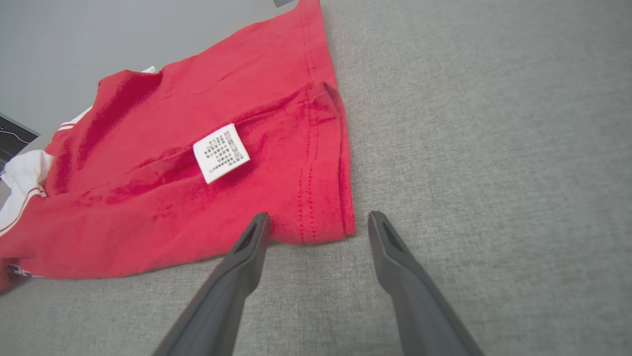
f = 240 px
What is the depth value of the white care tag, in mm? about 125 mm
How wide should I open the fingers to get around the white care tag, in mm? about 25 mm
